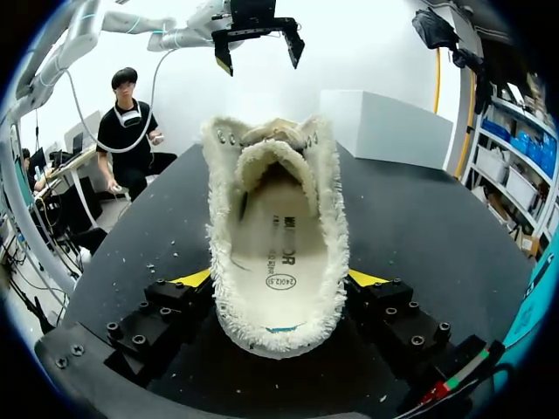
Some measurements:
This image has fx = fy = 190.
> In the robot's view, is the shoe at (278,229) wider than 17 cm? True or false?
false
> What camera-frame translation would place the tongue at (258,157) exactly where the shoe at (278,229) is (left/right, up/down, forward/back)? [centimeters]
1.2 cm right, 4.9 cm down, 1.8 cm forward
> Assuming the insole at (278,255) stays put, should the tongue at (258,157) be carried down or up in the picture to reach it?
down
